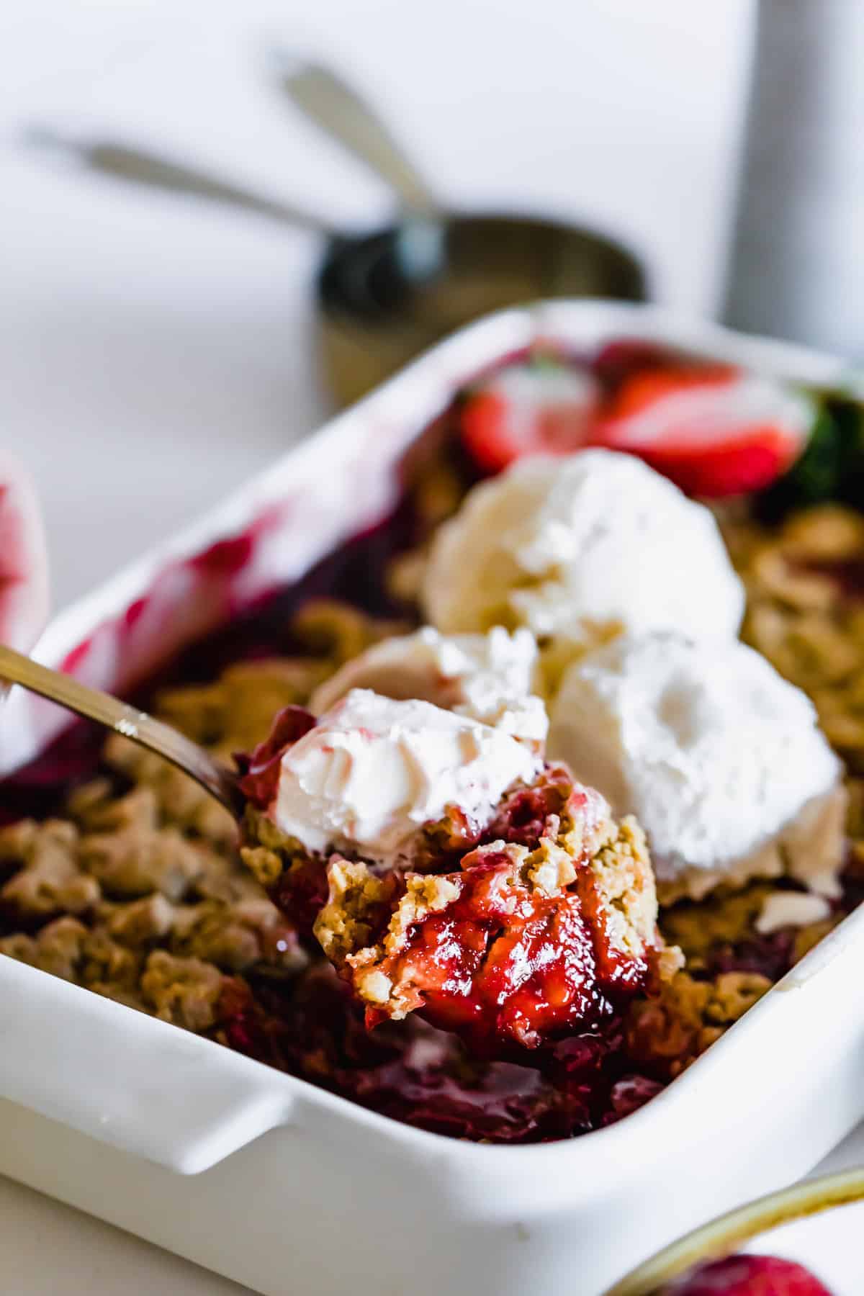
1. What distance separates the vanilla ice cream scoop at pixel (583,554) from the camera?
approximately 45.3 cm
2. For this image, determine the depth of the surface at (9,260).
approximately 63.2 cm
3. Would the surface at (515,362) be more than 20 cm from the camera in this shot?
yes
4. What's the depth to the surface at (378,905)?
approximately 37.7 cm
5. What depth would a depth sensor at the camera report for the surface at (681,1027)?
approximately 38.9 cm
